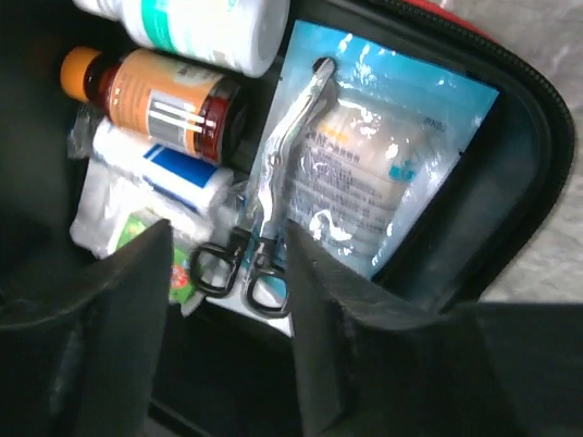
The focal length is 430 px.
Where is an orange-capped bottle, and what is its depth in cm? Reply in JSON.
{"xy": [187, 107], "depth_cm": 19.8}
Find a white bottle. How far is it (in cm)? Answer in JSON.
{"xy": [187, 3], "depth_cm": 17.5}
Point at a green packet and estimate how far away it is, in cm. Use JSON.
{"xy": [183, 290], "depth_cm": 26.3}
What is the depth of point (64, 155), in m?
0.268
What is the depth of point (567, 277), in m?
0.217
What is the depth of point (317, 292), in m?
0.085
